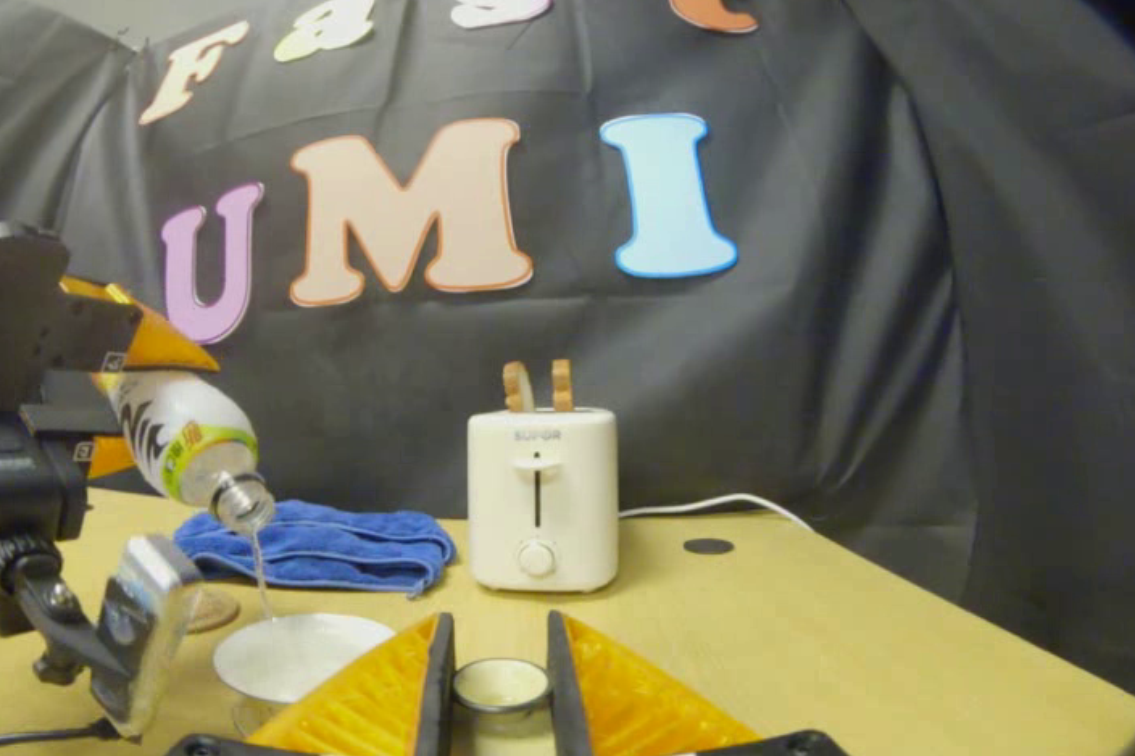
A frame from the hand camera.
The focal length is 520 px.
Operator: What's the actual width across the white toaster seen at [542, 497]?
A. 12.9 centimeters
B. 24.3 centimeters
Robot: A
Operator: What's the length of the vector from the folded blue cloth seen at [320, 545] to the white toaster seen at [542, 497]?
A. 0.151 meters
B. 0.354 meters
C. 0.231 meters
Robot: C
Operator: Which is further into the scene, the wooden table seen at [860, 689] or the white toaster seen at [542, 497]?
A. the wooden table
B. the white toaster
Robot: B
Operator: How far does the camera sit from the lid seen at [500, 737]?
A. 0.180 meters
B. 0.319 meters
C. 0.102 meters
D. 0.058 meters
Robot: C
